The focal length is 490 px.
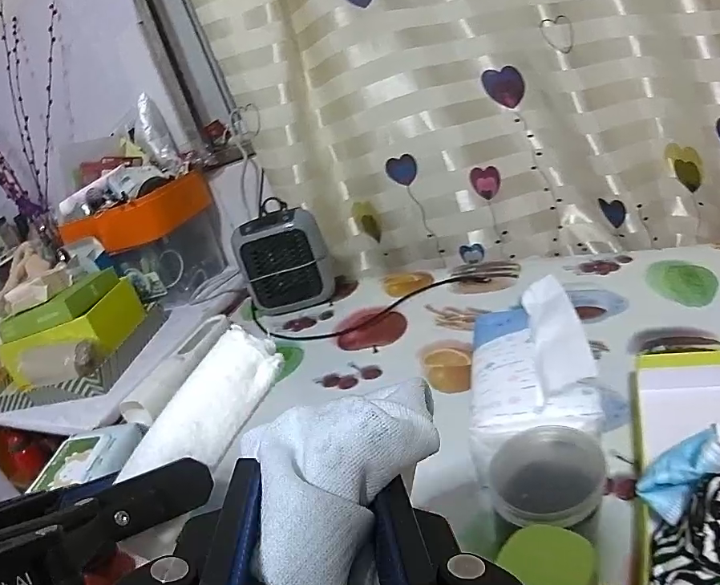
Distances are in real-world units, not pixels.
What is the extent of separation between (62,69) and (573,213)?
3.358 ft

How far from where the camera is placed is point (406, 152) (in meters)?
0.695

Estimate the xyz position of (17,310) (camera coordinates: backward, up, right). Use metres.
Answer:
(-0.693, -0.015, -0.577)

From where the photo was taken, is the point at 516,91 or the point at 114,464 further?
the point at 516,91

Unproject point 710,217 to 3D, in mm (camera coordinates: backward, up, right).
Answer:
(-597, 127, 526)

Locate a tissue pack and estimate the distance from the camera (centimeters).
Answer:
(531, 374), 30.2 centimeters

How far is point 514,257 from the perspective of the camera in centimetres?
72.0

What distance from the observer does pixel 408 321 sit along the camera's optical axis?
559 millimetres

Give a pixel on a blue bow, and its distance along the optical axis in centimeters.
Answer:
[679, 466], 21.3 centimeters

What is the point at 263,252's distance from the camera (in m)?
0.634

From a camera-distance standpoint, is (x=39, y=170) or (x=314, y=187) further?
(x=39, y=170)

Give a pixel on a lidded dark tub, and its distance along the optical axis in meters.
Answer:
(547,478), 0.241 meters

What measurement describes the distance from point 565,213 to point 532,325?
0.430 m

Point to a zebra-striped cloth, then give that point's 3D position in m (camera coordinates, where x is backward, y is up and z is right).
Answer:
(715, 526), at (-0.166, -0.100, 0.170)

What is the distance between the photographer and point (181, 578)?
6.7 centimetres

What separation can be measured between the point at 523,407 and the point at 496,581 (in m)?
0.230

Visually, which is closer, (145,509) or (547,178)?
(145,509)

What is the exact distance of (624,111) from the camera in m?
0.585

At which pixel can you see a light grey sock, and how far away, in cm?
[342, 494], 9.5 cm

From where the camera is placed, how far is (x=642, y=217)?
0.639 m

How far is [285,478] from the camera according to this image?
0.095m

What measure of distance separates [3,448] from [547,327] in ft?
3.975
